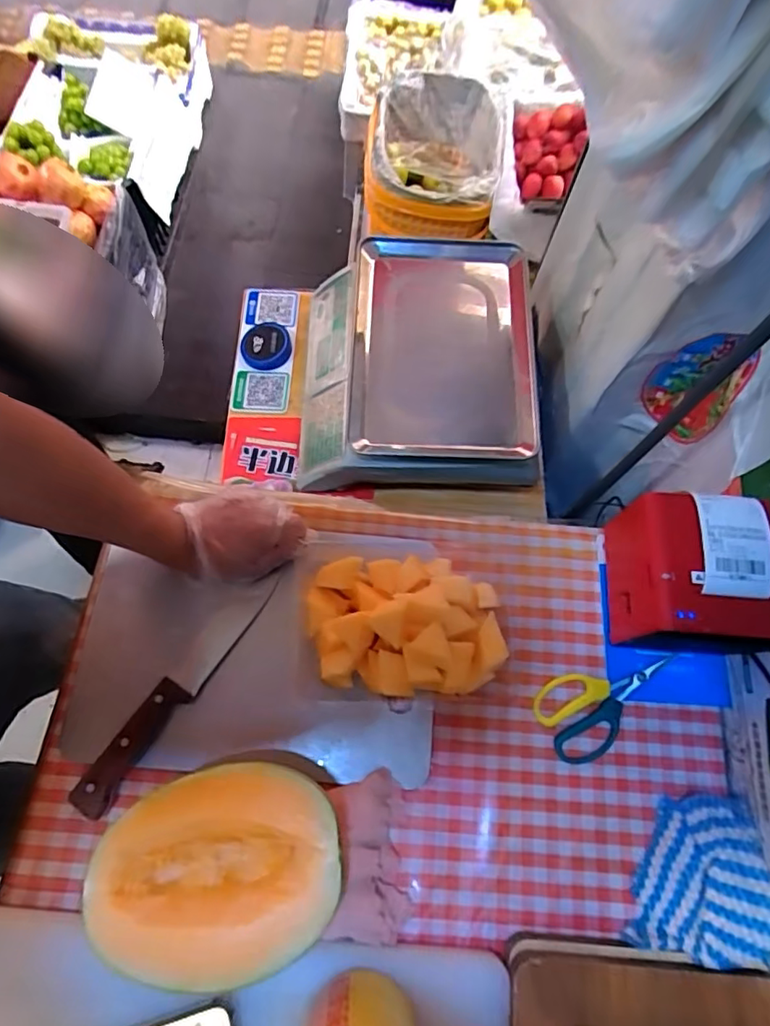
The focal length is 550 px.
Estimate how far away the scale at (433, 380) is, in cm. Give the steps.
Opposite edges: (417, 240), (417, 486)
Physical size across the line of sight: about 33.1 cm
Apparent size = 486 - 240 = 246 px
Distance from the camera = focal length * physical size / apparent size = 550 * 33.1 / 246 = 74.0 cm
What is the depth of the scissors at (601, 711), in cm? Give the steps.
Opposite edges: (541, 689), (663, 667)
Physical size across the line of sight: about 11.9 cm
Apparent size = sqrt((663 - 541)^2 + (689 - 667)^2) = 124 px
Distance from the camera = focal length * physical size / apparent size = 550 * 11.9 / 124 = 52.8 cm
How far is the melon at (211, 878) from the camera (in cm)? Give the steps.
Opposite edges: (83, 883), (341, 883)
Physical size across the line of sight: about 20.2 cm
Apparent size = 341 - 83 = 258 px
Distance from the camera = focal length * physical size / apparent size = 550 * 20.2 / 258 = 43.1 cm
